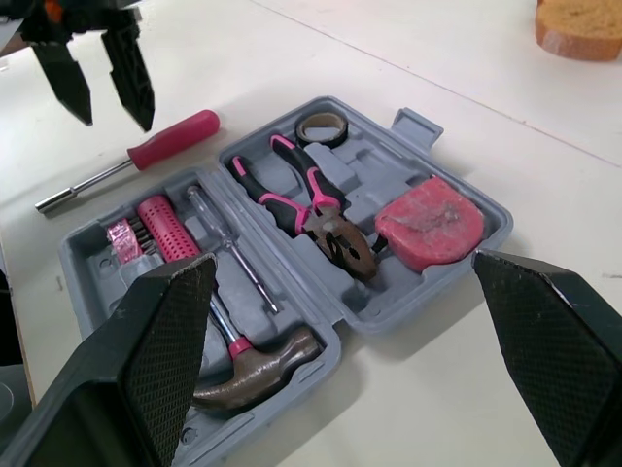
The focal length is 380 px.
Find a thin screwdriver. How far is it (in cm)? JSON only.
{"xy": [212, 221], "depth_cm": 27.0}
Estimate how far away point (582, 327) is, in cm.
6.2
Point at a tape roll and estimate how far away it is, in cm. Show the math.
Pixel: (325, 119)
Opposite edges: (295, 130), (347, 130)
Apparent size = 347 - 295 = 52 px
Physical size ≈ 4.3 cm
Depth = focal length × physical size / apparent size = 380 × 4.3 / 52 = 31.4 cm
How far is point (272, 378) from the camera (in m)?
0.189
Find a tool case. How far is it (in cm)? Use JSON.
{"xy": [379, 162], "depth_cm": 28.6}
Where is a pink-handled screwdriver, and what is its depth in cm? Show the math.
Pixel: (201, 125)
Opposite edges: (38, 211), (217, 117)
Apparent size = √((217 - 38)² + (211 - 117)²) = 202 px
Physical size ≈ 17.8 cm
Depth = focal length × physical size / apparent size = 380 × 17.8 / 202 = 33.5 cm
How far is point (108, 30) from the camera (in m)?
0.260
